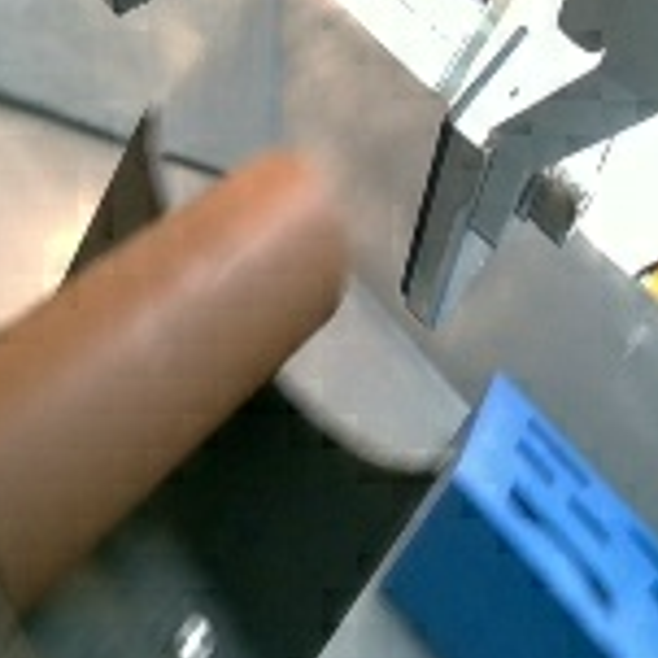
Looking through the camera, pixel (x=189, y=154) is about 50 centimeters away.
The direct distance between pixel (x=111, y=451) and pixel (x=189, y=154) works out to 40 centimeters.
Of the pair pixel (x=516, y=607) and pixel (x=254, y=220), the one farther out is pixel (x=516, y=607).
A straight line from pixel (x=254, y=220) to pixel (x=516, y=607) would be 17 centimeters long.
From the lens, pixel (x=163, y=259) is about 15 centimeters away.
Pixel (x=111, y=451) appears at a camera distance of 13 centimeters.
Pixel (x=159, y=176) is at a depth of 21 centimeters.
